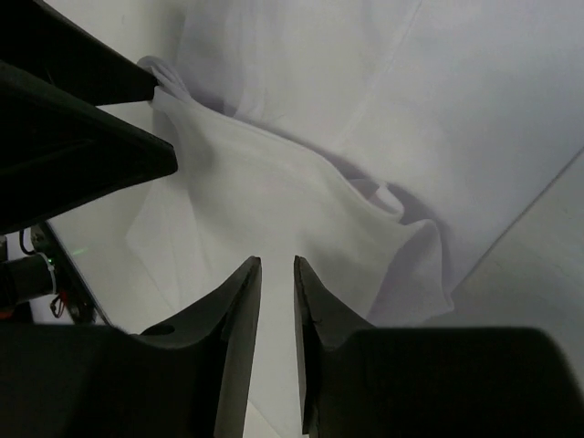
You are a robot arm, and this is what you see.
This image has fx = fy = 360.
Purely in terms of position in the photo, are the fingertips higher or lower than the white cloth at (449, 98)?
lower

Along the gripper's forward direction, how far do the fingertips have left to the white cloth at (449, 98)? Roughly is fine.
~56 millimetres

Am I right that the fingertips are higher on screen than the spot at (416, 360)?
yes

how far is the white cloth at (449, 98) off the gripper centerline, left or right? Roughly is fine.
73 millimetres to the right

